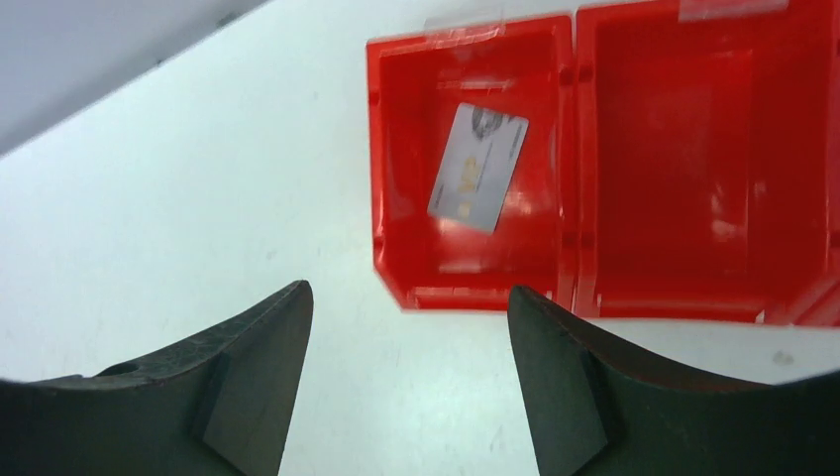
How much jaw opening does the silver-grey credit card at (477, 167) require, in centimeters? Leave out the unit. 5
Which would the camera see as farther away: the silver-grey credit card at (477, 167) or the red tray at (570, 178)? silver-grey credit card
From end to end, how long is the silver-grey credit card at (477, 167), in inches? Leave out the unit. 3
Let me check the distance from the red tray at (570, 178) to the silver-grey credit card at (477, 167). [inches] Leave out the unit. 4
